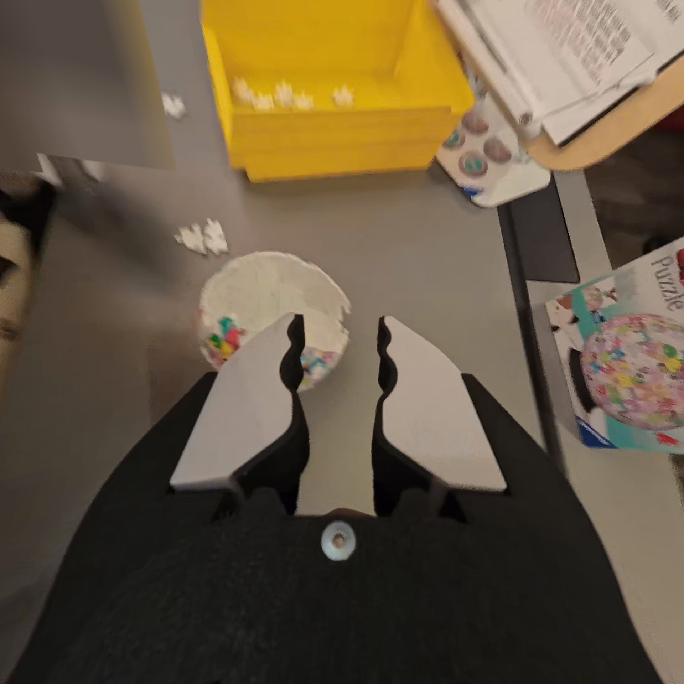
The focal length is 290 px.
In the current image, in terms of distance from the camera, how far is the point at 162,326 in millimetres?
314

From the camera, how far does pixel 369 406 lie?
32.8 cm

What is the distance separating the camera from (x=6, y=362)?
0.925ft

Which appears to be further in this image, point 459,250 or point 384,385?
point 459,250

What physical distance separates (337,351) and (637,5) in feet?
1.295

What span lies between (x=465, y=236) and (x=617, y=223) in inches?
64.93

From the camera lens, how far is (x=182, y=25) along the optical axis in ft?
1.416

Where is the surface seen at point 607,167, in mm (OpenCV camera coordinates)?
(1430, -937, 1546)

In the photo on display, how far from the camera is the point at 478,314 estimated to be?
38.5 cm

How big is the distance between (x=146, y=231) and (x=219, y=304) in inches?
8.28

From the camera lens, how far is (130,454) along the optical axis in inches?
2.63

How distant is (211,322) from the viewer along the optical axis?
213 mm

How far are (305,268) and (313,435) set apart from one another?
0.176 meters

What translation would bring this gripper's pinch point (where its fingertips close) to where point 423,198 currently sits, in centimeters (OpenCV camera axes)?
(12.1, -20.0, 27.9)

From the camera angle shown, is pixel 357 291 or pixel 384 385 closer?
pixel 384 385

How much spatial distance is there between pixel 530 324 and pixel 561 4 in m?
0.327

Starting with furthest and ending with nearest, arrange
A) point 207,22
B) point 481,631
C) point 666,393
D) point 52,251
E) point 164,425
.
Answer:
point 207,22, point 52,251, point 666,393, point 164,425, point 481,631

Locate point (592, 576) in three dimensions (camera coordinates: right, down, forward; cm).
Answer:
(4.2, 4.0, 4.9)

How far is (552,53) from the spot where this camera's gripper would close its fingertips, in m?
0.379

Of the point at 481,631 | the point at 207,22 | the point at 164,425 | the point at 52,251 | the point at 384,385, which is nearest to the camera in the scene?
the point at 481,631

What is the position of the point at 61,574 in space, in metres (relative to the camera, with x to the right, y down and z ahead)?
(-0.047, 0.039, 0.048)

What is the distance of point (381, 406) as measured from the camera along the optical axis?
0.081 m

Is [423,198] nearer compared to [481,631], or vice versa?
[481,631]

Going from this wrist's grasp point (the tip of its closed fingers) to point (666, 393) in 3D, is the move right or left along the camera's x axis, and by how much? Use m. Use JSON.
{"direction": "right", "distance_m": 0.312}

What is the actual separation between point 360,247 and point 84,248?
320mm

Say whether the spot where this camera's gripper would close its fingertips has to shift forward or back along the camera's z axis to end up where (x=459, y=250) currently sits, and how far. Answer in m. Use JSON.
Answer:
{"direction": "forward", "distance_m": 0.265}

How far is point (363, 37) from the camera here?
41.7 cm
